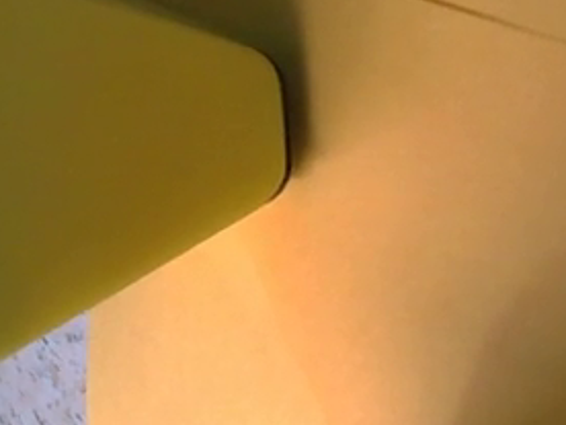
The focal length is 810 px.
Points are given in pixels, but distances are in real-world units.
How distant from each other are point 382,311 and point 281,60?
2.8cm

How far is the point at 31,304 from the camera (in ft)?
0.227

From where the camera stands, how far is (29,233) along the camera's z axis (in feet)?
0.223

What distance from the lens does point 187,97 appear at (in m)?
0.077

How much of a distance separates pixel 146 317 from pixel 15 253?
0.058 m

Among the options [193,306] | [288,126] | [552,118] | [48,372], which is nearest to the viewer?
[552,118]

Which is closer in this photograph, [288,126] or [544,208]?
[544,208]

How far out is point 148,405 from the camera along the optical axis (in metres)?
0.131

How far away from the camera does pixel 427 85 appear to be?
0.240 feet

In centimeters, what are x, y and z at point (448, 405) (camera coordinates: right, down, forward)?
(1.7, 2.0, 8.0)

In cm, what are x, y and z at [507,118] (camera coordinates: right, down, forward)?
(1.9, -0.8, 6.7)

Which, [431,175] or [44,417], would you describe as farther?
[44,417]

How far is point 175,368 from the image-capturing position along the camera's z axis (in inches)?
4.78

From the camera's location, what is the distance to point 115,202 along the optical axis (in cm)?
7.3

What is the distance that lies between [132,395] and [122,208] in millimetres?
69

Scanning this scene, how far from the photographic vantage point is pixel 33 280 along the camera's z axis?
6.9 centimetres

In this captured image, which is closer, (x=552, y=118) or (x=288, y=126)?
(x=552, y=118)

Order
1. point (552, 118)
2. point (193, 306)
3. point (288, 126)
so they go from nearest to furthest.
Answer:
1. point (552, 118)
2. point (288, 126)
3. point (193, 306)

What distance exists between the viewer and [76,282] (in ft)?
0.234

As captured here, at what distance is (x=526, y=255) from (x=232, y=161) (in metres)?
0.030

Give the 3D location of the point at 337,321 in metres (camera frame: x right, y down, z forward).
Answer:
(0.006, 0.012, 0.090)
